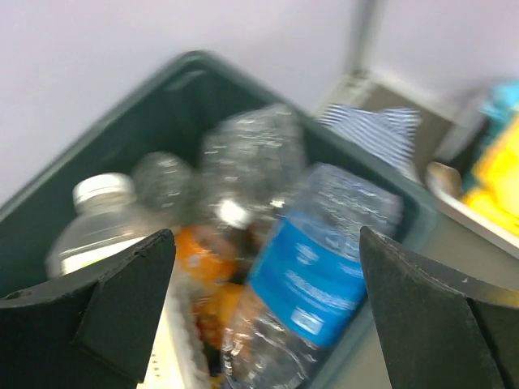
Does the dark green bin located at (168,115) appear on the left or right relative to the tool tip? Left, judging by the image.
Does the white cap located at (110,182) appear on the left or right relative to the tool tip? Left, judging by the image.
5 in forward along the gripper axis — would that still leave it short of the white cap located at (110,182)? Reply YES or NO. NO
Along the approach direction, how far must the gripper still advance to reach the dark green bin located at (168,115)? About 19.2 cm along the axis.
